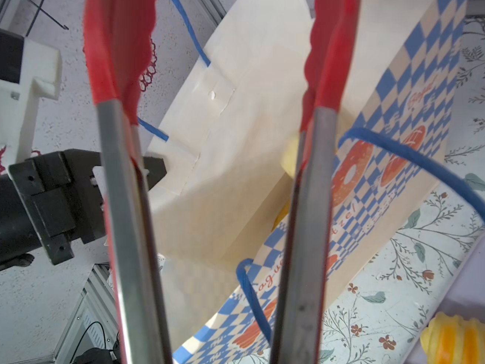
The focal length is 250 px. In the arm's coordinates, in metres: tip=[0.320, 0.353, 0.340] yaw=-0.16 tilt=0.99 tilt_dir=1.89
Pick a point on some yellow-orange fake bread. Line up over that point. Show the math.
Yellow-orange fake bread: pixel (452, 333)
Spot straight below the gripper: (353, 314)
Error right in the picture ≈ 0.095 m
Error up in the picture ≈ -0.014 m
Picture right, in the arm's axes = (cos(yaw), sin(yaw)) = (cos(-0.16), sin(-0.16)) = (0.987, -0.159)
Picture up, in the arm's axes = (-sin(yaw), cos(yaw)) = (0.159, 0.987)
Move = error right × picture right + error up × picture up = 0.095 × (0.987, -0.159) + (-0.014) × (0.159, 0.987) = (0.092, -0.029) m
Goal = tip + move = (0.320, 0.353) + (0.092, -0.029) = (0.412, 0.324) m
Distance to move = √(0.092² + (-0.029)²) = 0.096 m
Lined up to begin with (within 0.02 m)? 0.096 ≥ 0.02, so no
